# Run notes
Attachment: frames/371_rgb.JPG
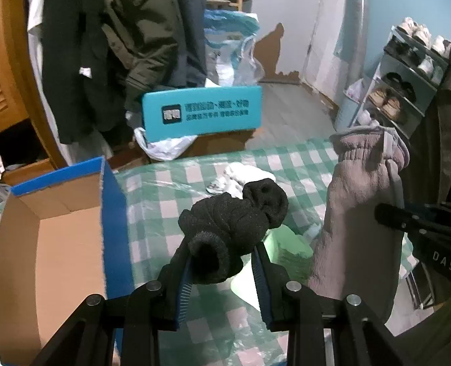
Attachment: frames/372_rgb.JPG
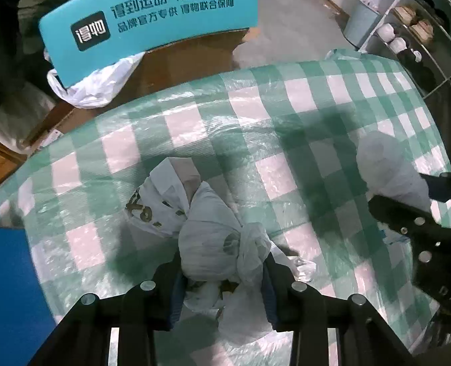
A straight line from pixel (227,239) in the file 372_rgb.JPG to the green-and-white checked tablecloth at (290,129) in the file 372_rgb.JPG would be 13.2 cm long.
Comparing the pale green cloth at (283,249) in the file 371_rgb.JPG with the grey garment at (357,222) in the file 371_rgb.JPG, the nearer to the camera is the grey garment.
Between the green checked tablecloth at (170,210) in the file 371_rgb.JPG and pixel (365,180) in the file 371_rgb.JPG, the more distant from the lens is the green checked tablecloth at (170,210) in the file 371_rgb.JPG.
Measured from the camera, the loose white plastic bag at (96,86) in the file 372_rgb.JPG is 24.3 cm away.
